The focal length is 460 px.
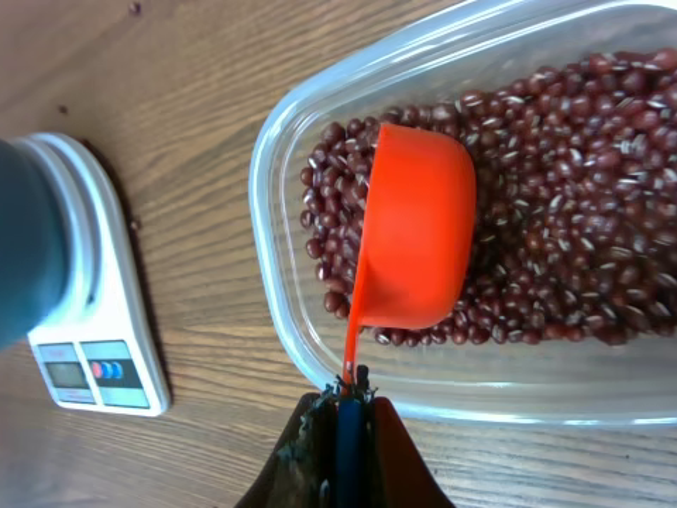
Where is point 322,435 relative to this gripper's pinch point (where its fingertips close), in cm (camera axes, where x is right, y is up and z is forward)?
(-0.7, 0.5, -2.1)

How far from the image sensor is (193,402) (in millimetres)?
331

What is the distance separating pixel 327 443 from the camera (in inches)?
2.87

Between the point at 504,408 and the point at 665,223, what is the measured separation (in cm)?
10.8

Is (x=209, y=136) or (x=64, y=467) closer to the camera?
(x=209, y=136)

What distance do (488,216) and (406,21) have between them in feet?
0.336

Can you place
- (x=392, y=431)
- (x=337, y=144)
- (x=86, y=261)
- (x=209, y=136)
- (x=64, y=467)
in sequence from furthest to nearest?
(x=64, y=467)
(x=86, y=261)
(x=209, y=136)
(x=337, y=144)
(x=392, y=431)

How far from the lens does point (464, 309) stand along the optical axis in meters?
0.172

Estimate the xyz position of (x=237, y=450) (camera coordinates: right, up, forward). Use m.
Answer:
(-0.068, -0.133, 0.313)

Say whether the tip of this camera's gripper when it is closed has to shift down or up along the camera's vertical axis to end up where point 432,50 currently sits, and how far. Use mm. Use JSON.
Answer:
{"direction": "up", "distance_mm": 94}

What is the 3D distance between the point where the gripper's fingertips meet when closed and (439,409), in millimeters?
138

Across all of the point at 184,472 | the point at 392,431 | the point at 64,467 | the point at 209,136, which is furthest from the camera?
the point at 64,467

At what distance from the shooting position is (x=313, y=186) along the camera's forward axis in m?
0.177

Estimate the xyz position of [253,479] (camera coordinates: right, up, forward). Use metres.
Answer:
(-0.057, -0.151, 0.309)

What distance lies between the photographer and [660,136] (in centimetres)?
13.0

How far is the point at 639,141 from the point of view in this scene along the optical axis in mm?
135

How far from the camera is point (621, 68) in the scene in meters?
0.131

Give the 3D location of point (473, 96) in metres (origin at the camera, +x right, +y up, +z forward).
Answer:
(0.047, 0.055, 0.157)

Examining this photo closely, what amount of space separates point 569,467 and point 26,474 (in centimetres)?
56.8

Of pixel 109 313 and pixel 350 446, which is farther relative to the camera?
pixel 109 313

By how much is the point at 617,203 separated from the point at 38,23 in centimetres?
42.9

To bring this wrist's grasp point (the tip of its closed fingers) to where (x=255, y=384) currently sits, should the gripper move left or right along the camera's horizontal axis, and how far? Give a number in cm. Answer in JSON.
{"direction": "left", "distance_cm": 5.6}

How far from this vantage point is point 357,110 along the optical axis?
162mm

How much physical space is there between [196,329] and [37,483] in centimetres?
35.1

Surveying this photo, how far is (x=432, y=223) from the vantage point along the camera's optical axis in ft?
0.402

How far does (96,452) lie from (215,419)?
0.180 metres

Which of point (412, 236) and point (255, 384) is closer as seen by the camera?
point (412, 236)
